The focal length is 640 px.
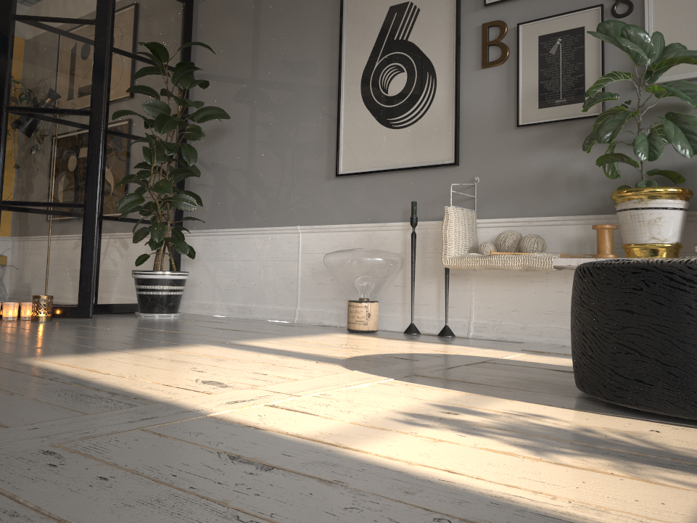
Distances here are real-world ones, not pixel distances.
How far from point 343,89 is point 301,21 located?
65cm

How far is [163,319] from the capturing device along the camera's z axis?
3913 mm

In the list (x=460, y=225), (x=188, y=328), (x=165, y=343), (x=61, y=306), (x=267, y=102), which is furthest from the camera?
(x=267, y=102)

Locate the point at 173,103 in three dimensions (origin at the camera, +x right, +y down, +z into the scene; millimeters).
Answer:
(-1293, -1169, 4665)

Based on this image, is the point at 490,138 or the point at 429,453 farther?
the point at 490,138

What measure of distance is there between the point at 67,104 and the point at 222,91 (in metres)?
1.15

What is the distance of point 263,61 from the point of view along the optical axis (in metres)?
4.29

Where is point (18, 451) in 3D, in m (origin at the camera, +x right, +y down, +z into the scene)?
(-0.51, 0.29, 1.01)

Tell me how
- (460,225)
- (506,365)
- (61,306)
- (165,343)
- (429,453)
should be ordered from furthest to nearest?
1. (61,306)
2. (460,225)
3. (165,343)
4. (506,365)
5. (429,453)

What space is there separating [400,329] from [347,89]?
1464 mm

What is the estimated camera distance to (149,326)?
3.42 m

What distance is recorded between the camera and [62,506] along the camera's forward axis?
786mm

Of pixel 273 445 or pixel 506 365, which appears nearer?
pixel 273 445

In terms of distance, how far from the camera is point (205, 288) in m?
4.55

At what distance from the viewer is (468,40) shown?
3.36 m

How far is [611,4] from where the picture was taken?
2.91 m

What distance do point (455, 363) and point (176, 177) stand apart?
9.02 feet

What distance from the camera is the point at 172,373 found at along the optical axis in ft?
6.01

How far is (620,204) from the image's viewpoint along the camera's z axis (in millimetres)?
2592

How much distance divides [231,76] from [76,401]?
349cm

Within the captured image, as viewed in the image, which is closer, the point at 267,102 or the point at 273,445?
the point at 273,445

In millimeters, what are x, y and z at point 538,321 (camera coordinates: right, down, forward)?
(903, 284, 3087)

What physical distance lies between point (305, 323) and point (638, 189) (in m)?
2.09
